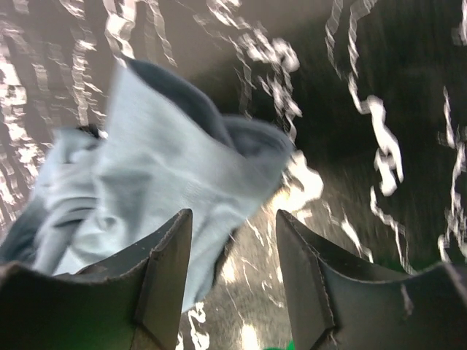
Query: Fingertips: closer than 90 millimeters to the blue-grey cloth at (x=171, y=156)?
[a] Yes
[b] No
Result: [a] Yes
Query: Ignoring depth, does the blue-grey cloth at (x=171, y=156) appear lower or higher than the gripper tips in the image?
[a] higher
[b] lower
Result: [a] higher
